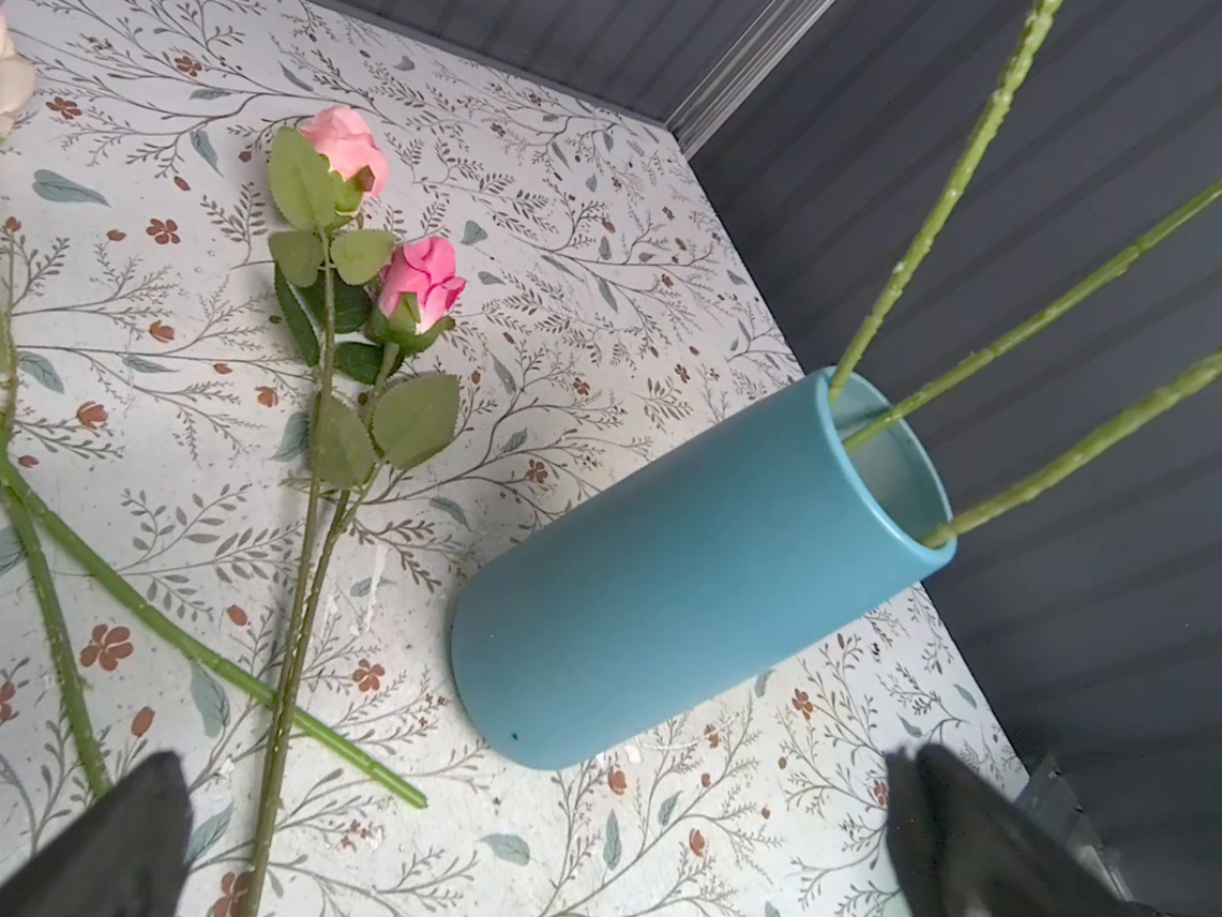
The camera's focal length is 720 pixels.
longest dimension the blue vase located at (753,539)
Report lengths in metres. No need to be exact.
Approx. 0.22 m
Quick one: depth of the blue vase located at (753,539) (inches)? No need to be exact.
Approx. 9 in
